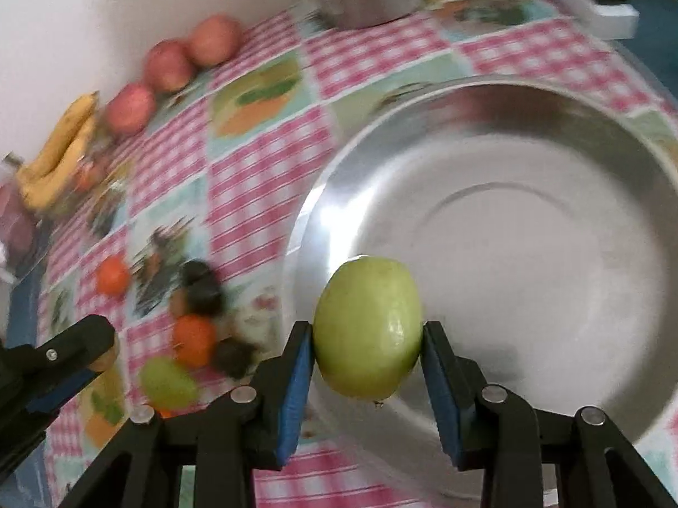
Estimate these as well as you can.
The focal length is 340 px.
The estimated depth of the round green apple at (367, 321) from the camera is 10.7 cm.
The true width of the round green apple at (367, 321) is 3.7 cm.
